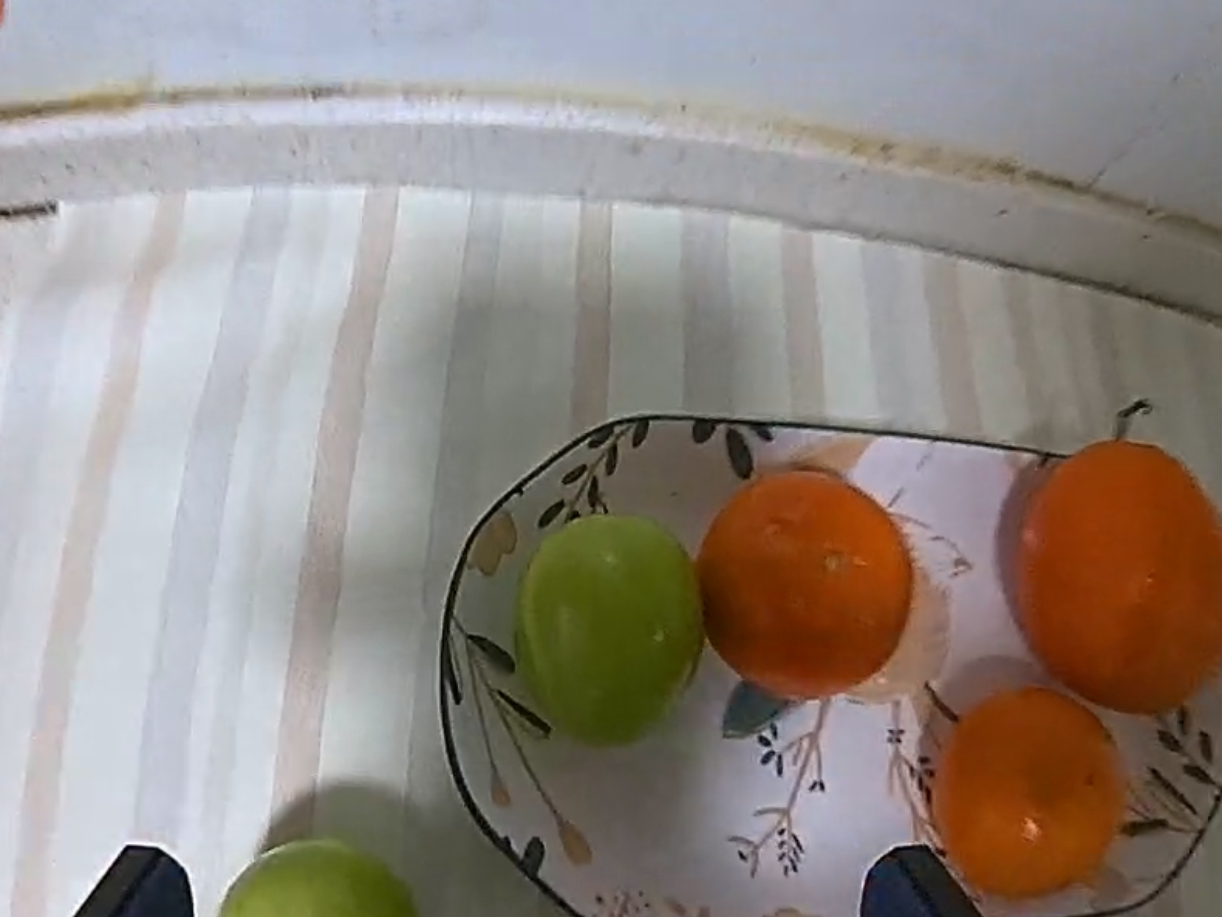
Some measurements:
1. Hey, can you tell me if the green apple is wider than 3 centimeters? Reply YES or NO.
YES
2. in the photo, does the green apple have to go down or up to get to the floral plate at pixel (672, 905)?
down
